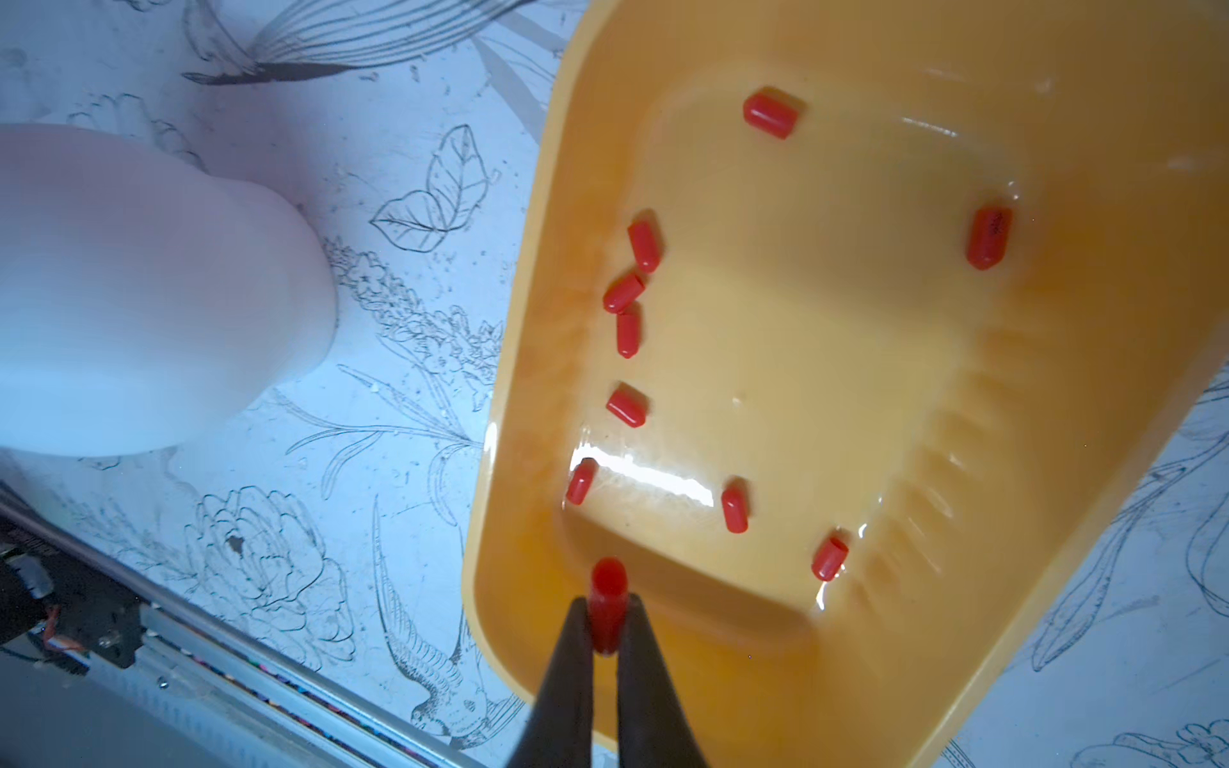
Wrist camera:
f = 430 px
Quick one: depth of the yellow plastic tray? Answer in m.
0.169 metres
